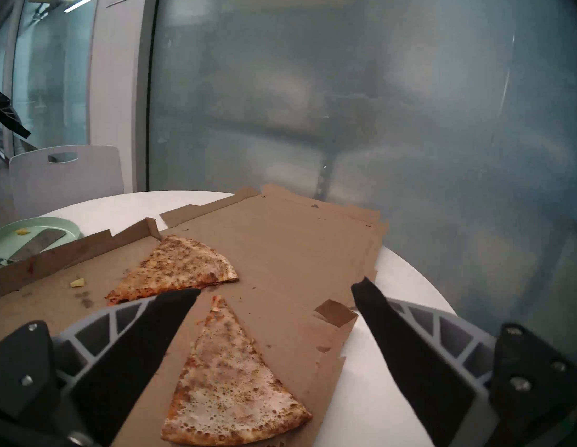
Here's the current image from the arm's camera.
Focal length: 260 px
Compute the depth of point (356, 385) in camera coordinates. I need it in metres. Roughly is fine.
Roughly 0.29 metres from the viewpoint.

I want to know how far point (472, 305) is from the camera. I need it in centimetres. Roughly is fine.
Its depth is about 74 centimetres.

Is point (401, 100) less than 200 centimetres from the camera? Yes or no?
Yes.

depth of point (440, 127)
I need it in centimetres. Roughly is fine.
That's 67 centimetres.

